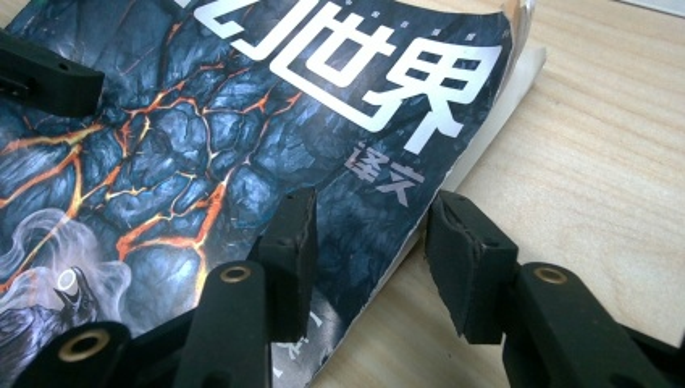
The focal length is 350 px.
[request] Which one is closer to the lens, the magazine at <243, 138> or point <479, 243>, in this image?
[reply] point <479, 243>
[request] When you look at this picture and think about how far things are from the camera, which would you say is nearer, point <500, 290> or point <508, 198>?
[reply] point <500, 290>
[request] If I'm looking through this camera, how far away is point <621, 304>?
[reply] 9.9cm
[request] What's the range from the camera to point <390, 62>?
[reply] 11.4cm
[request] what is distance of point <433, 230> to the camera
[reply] 8.6cm
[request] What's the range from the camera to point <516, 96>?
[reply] 11.3cm
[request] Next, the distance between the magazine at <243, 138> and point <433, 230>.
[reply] 6.8cm
